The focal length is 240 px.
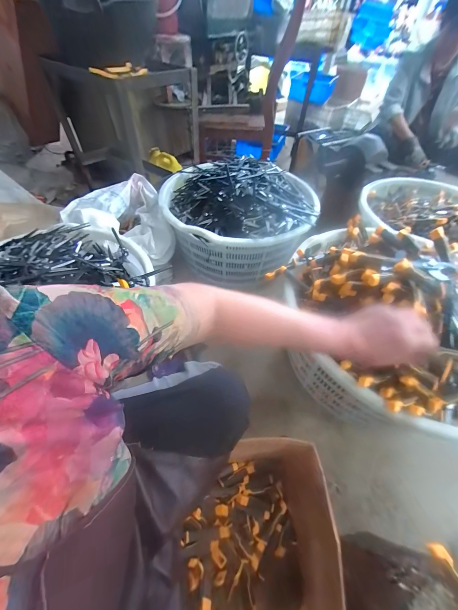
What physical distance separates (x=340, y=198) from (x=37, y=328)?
156.7 cm

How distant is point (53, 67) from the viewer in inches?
40.22

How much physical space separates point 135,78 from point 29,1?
69.6 centimetres

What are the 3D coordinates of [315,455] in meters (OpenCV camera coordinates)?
(0.183, 0.319, 0.512)

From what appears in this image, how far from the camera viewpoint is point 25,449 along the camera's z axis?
153 millimetres

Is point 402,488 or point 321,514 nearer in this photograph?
point 321,514

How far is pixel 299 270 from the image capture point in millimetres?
697

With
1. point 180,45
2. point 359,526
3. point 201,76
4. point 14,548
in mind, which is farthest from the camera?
point 201,76

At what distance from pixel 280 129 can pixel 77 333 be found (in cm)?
263.3

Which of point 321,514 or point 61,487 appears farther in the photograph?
point 321,514

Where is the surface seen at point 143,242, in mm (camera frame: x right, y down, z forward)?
(-320, -232, 905)

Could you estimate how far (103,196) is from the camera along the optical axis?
0.91 m

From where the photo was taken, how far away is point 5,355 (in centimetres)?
14.2

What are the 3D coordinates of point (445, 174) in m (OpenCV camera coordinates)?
(1.184, -0.711, 1.321)

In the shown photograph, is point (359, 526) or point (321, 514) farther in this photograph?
point (359, 526)

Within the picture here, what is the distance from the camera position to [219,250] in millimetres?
860

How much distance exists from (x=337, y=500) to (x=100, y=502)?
2.142 ft

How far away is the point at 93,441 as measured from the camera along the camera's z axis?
0.20 m

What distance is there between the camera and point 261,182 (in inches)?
36.30

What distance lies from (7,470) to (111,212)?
3.049 feet

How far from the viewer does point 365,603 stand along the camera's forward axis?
1.165 ft

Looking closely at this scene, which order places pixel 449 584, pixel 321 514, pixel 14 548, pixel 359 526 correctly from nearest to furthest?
pixel 14 548 < pixel 449 584 < pixel 321 514 < pixel 359 526

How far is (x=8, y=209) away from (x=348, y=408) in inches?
65.59
